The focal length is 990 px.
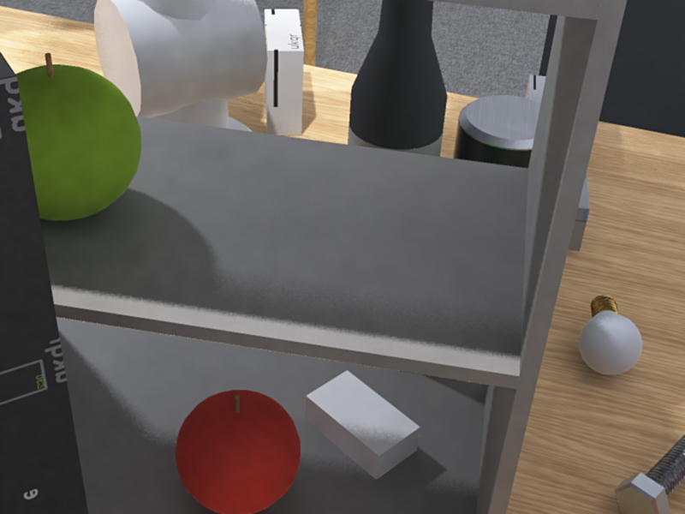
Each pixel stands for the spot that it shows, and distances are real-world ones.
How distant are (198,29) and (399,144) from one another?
168 mm

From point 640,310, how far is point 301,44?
33.7 centimetres

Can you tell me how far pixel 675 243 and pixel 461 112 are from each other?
217 millimetres

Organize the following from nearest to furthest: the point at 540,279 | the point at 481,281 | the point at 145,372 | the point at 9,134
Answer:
the point at 9,134
the point at 540,279
the point at 481,281
the point at 145,372

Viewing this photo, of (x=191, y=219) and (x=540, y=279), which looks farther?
(x=191, y=219)

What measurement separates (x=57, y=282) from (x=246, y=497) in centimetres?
14.6

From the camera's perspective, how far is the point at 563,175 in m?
0.329

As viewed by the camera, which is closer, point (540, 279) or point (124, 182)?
point (540, 279)

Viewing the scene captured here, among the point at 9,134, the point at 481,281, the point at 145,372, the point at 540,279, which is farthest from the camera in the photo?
the point at 145,372

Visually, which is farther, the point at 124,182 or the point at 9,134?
the point at 124,182

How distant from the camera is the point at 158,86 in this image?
663mm

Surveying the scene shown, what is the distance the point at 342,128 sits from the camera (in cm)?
85.2

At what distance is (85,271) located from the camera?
1.391 feet

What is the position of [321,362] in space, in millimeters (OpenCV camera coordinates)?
(-13, 65, 610)

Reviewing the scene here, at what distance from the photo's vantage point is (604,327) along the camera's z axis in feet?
1.986

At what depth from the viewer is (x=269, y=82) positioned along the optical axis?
2.645 ft

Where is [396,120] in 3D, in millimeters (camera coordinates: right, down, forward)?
(32, -82, 595)

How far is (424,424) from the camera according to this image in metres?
0.573

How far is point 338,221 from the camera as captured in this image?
0.463m

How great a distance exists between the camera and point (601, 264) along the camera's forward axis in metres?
0.717

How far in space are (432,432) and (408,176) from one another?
159 millimetres

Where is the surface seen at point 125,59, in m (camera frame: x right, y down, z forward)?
(-0.146, -0.133, 0.667)

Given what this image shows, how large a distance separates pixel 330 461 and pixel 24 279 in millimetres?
268
